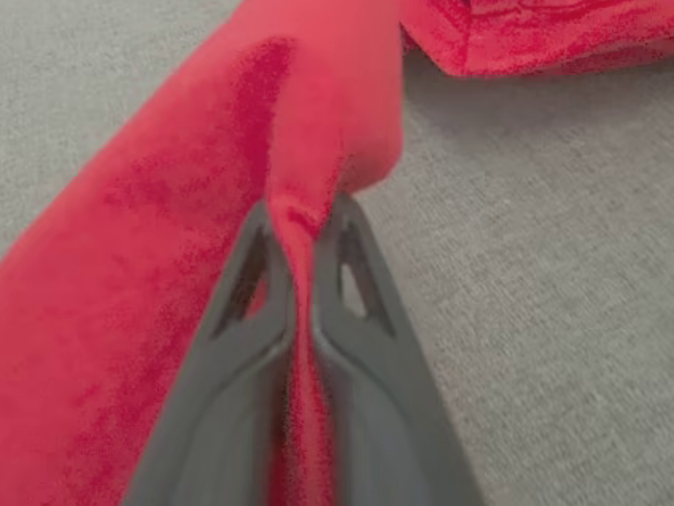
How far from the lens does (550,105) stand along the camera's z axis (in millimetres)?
247

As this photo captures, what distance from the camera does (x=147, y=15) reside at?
0.339m

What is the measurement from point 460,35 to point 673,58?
0.086 meters

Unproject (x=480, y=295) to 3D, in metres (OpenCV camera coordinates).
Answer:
(0.036, 0.011, 0.201)

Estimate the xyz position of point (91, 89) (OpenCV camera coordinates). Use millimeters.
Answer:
(-95, -63, 295)

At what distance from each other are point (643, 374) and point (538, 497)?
0.128 feet

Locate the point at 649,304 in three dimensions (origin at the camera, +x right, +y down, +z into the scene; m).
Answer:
(0.076, 0.013, 0.193)

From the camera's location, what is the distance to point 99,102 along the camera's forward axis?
0.939 ft

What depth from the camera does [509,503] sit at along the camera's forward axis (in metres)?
0.167

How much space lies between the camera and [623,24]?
0.212 meters

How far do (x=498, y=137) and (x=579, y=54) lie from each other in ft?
0.126

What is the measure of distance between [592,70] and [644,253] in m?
0.080

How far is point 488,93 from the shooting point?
255 millimetres

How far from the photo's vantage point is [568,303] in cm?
19.6

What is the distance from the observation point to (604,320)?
191mm

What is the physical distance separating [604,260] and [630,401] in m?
0.041

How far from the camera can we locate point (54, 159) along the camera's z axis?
0.264 metres
